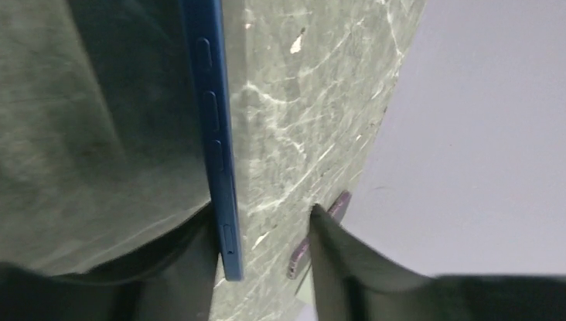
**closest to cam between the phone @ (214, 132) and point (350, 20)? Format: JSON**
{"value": "phone @ (214, 132)"}

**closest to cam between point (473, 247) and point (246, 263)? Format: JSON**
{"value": "point (246, 263)"}

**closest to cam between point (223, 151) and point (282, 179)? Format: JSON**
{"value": "point (223, 151)"}

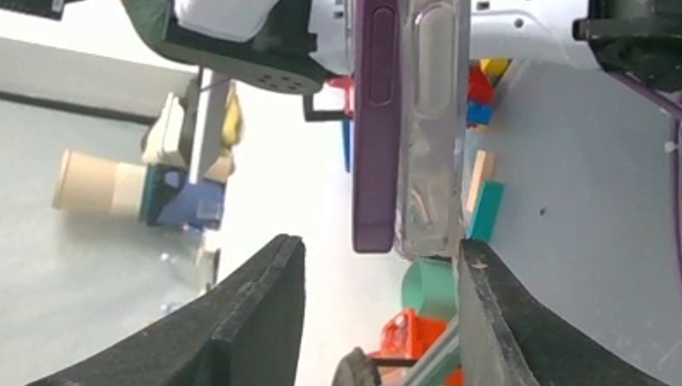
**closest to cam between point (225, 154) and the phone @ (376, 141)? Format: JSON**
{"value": "phone @ (376, 141)"}

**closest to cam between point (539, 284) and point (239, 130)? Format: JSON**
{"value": "point (539, 284)"}

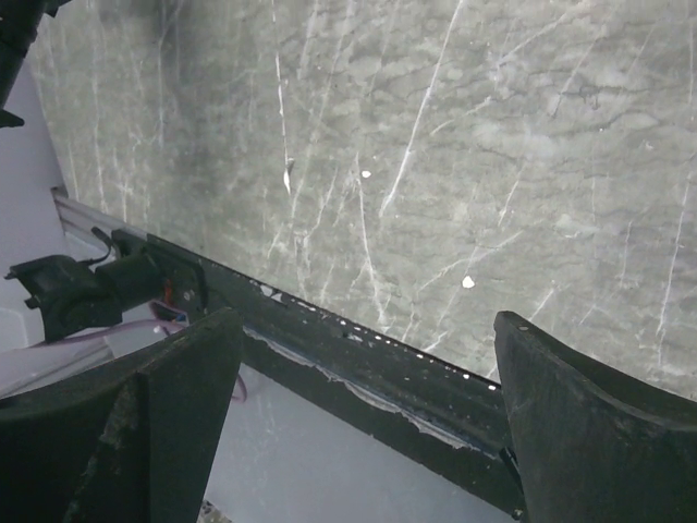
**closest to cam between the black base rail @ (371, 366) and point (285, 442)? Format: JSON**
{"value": "black base rail @ (371, 366)"}

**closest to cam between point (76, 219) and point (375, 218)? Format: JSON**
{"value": "point (375, 218)"}

